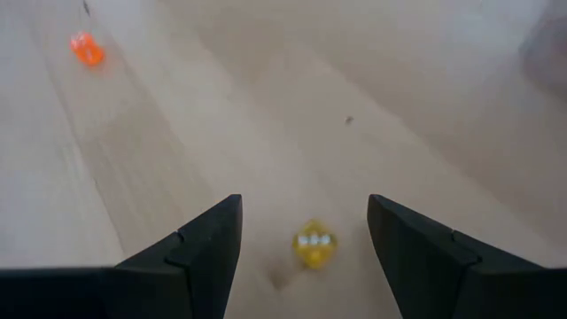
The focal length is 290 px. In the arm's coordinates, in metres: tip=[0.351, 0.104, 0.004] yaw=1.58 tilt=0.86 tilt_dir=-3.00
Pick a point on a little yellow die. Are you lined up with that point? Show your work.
Little yellow die: at (314, 245)
Where the gripper would land, going straight down: (312, 219)
Offset right in the picture ≈ 0.000 m
Offset up in the picture ≈ -0.012 m
Picture right, in the arm's axes = (cos(yaw), sin(yaw)) = (cos(1.58), sin(1.58)) = (-0.009, 1.000)
Picture up, in the arm's axes = (-sin(yaw), cos(yaw)) = (-1.000, -0.009)
Move = offset right * picture right + offset up * picture up = 0.000 * (-0.009, 1.000) + (-0.012) * (-1.000, -0.009) = (0.012, 0.000) m
New position = tip + move = (0.351, 0.104) + (0.012, 0.000) = (0.363, 0.104) m
Distance to move = sqrt(0.012^2 + 0.000^2) = 0.012 m
Lined up (within 0.02 m)? 0.012 < 0.02, so yes
